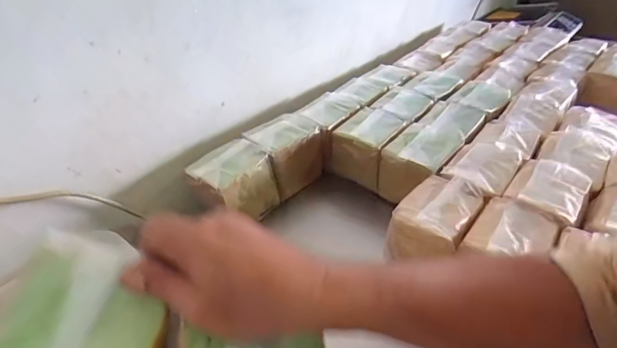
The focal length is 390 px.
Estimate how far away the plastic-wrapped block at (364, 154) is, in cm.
83.2
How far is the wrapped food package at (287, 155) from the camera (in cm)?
82.3
